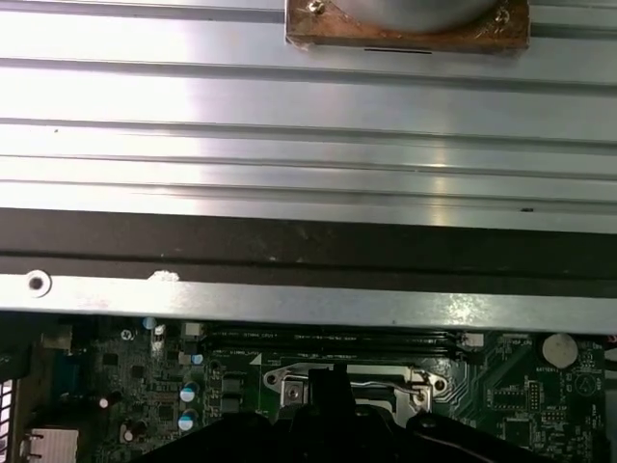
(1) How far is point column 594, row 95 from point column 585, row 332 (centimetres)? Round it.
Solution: About 26 centimetres.
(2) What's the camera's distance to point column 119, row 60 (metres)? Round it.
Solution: About 0.25 metres.
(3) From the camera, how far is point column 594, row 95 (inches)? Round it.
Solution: About 10 inches.
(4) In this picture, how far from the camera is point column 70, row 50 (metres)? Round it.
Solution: About 0.25 metres.
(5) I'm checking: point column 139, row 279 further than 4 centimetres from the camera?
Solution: Yes.
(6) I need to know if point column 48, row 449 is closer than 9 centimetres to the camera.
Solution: No.
